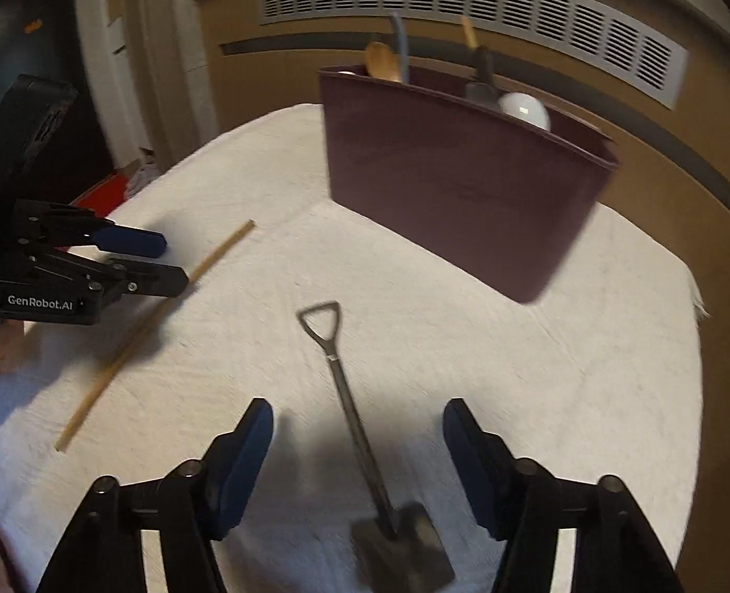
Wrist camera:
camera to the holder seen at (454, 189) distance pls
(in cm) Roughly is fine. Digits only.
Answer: 17
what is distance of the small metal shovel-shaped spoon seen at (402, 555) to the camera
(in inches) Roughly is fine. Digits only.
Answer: 4
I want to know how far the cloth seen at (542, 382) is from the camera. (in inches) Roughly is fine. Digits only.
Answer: 6
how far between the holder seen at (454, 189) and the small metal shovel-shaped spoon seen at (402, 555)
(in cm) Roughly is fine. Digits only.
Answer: 18
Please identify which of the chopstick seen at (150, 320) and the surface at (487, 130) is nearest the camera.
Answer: surface at (487, 130)
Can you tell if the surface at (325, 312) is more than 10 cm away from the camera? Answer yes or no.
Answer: Yes.
